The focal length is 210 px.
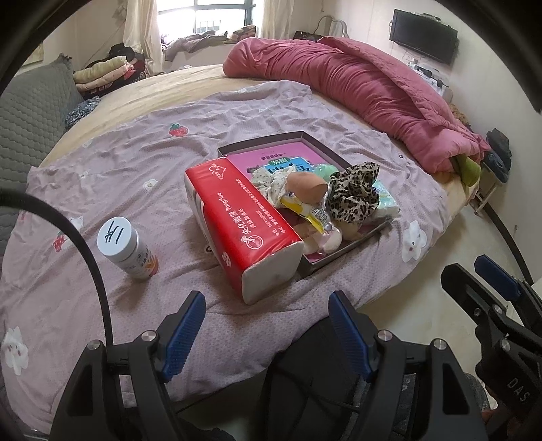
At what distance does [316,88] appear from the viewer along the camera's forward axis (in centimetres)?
80.3

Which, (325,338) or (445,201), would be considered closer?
(325,338)

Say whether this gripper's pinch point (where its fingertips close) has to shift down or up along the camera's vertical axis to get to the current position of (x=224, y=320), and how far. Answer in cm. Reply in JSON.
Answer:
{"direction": "down", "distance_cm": 6.7}

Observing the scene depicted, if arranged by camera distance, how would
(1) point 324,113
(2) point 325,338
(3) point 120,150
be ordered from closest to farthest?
(2) point 325,338, (3) point 120,150, (1) point 324,113

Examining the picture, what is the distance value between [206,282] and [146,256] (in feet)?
0.280

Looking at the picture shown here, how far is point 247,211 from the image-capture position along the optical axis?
222 mm

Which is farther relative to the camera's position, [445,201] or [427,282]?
[427,282]

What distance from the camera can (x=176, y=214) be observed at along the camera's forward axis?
1.065ft

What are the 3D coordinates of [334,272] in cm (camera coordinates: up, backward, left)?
(-5.0, -28.0, -9.3)

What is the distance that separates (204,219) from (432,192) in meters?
0.541

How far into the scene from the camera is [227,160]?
0.279 metres

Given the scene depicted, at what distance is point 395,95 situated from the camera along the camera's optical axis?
50.3cm

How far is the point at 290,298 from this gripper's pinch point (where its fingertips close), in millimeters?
131

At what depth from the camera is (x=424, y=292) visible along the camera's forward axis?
77.6 cm

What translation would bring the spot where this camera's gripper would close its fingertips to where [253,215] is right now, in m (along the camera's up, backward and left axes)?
(0.058, -0.089, 0.016)

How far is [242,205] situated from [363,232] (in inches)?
8.13

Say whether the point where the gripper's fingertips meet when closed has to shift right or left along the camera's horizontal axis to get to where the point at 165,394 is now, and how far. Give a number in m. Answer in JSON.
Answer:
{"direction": "left", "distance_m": 0.034}

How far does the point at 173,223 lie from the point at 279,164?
0.792 feet

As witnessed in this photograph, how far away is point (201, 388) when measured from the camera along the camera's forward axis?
8.17 inches

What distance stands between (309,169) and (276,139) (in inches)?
4.46

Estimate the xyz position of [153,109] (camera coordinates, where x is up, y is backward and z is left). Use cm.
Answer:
(50.9, -62.2, 46.1)

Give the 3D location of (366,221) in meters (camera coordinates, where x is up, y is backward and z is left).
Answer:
(0.025, -0.313, -0.160)

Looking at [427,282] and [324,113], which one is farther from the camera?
[427,282]

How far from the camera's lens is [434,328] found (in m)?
0.683

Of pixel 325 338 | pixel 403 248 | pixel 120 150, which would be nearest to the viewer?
pixel 325 338

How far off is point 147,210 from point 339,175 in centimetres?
33.0

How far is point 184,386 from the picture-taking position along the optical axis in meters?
0.197
